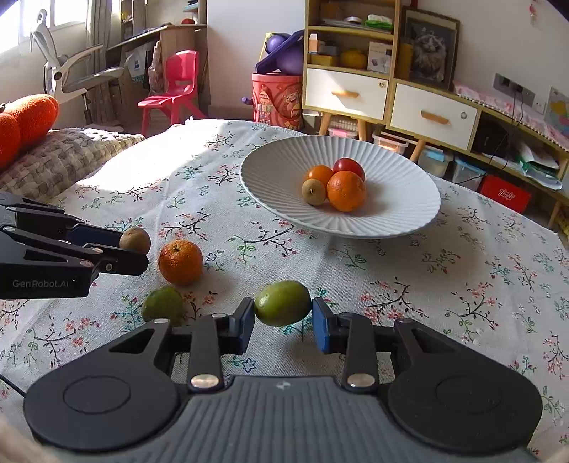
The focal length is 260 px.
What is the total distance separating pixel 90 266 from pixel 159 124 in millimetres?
1664

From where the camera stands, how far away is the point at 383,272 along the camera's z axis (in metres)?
0.210

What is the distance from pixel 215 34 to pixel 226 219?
5.367 ft

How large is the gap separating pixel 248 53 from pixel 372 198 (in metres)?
1.467

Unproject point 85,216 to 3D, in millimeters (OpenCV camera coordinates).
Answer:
(-242, -32, 257)

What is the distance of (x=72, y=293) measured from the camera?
99 mm

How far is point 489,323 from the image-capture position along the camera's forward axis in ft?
0.548

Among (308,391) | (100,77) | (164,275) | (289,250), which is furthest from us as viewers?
(100,77)

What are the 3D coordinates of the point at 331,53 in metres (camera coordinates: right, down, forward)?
(0.220, -0.842, 0.952)

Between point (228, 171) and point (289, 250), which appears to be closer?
point (289, 250)

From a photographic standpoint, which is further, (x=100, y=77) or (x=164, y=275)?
(x=100, y=77)

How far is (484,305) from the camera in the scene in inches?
7.18

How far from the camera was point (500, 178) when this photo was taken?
2.838 ft

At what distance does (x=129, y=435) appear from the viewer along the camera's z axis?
34mm

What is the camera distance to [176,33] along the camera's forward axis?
1.143 m

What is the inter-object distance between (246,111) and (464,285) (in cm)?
160.0

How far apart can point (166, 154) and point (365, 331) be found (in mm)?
394

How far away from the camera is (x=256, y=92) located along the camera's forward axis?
3.692ft

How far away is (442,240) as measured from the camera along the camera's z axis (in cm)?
24.6

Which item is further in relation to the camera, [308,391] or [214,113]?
[214,113]

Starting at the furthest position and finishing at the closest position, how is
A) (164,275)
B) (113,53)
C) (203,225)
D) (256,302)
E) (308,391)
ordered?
(113,53), (203,225), (164,275), (256,302), (308,391)

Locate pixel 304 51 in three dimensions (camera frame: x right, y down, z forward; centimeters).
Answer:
(9.1, -80.8, 90.8)

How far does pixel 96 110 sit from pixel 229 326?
6.962ft
